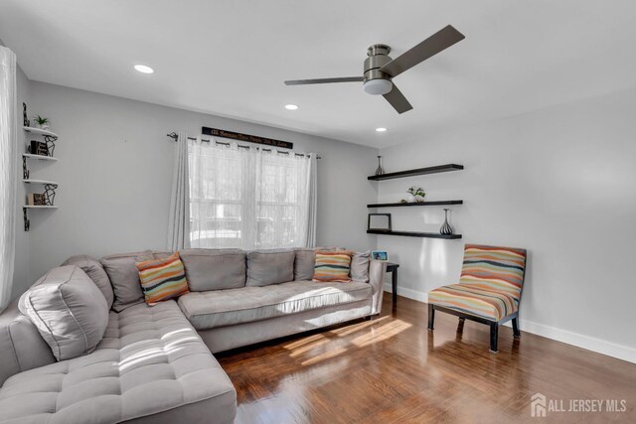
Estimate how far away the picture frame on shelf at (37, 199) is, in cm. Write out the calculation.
Edges: (26, 199), (46, 199)
Real size ≈ 17.3 cm
Apparent size = 46 − 26 = 20 px
Focal length ≈ 300 px
Distance = focal length × real size / apparent size = 300 × 17.3 / 20 = 259.5 cm
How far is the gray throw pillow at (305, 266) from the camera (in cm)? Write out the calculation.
Edges: (305, 249), (303, 280)
Real size ≈ 39.9 cm
Apparent size = √((305 − 303)² + (280 − 249)²) = 31 px
Distance = focal length × real size / apparent size = 300 × 39.9 / 31 = 386.1 cm
